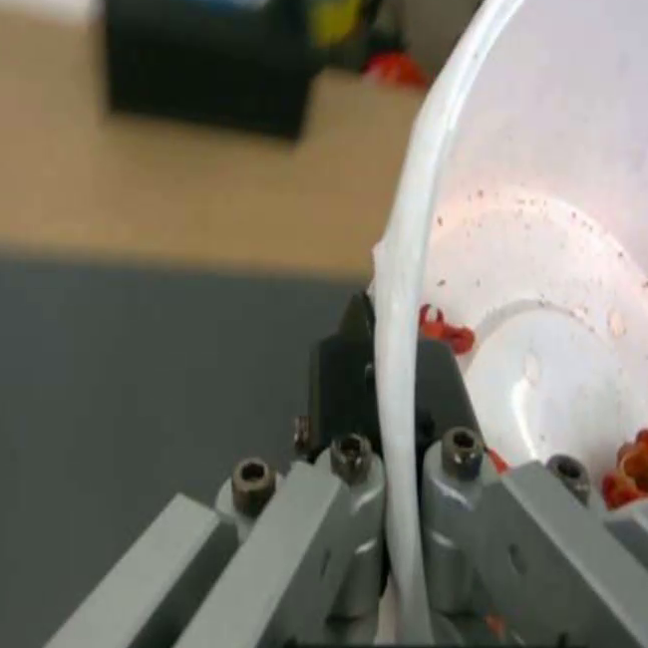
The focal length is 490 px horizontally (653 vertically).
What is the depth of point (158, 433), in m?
0.363
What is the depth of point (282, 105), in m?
0.503
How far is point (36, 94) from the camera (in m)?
0.492
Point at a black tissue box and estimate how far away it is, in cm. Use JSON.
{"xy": [187, 57], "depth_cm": 45.7}
